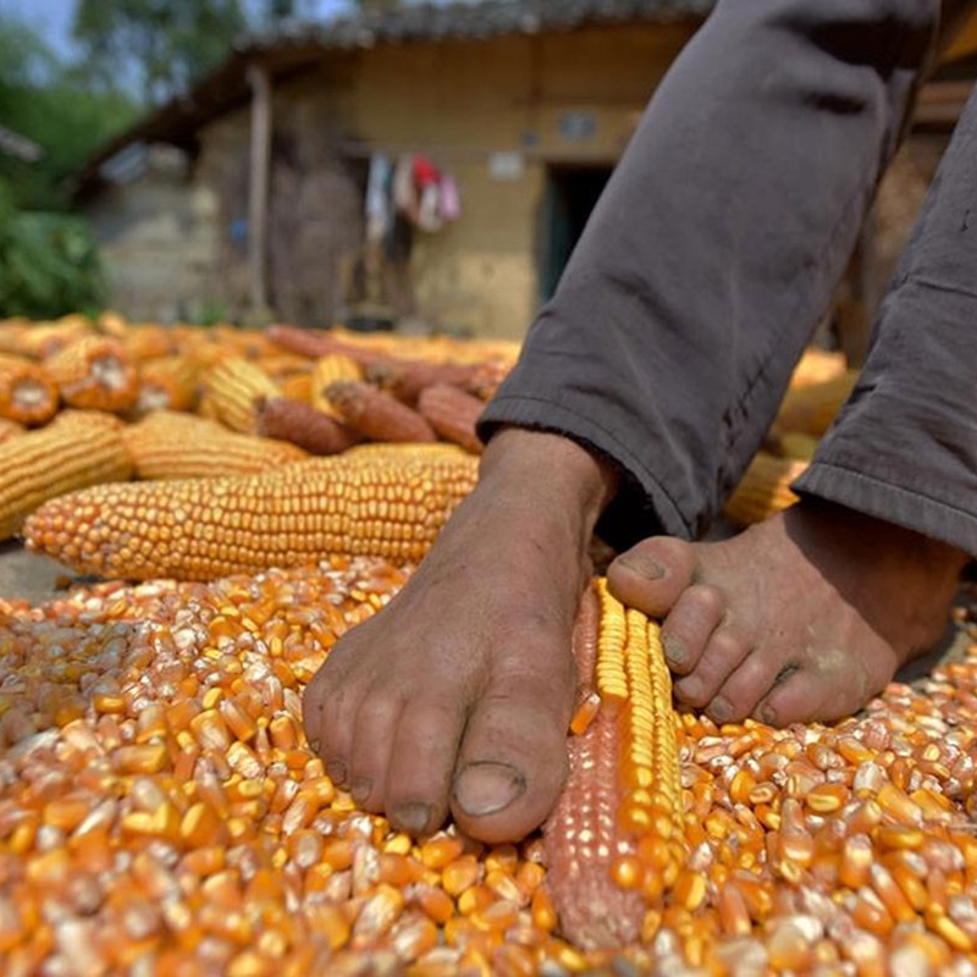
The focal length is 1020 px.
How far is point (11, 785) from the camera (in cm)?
23.9
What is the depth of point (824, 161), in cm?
38.8
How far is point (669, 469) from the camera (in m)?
0.35
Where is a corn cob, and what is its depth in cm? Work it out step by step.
Location: (253, 520)
Opposite edges: (29, 542), (473, 485)
Span in the image = √((473 - 29)² + (542 - 485)²) = 448 px
Real span ≈ 17.5 cm
Distance = focal length · real span / span in the image = 1020 · 17.5 / 448 = 39.8 cm
